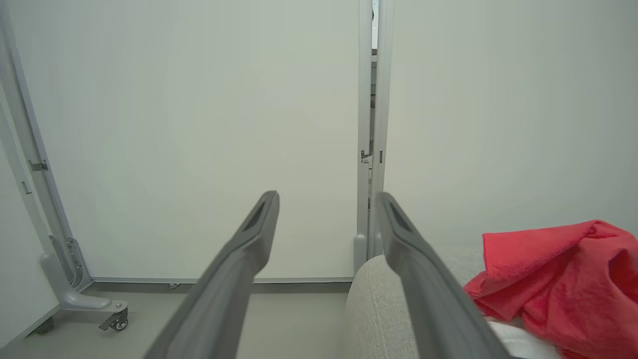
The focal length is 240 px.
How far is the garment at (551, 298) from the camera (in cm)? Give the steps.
True size ≈ 10.9 cm
Edge pixels: (551, 228), (551, 341)
Size in pixels = 341 - 228 = 113 px
Depth = focal length * true size / size in pixels = 240 * 10.9 / 113 = 23.2 cm
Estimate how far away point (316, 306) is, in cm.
79.5
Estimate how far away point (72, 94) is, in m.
0.670
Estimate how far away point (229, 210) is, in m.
0.759
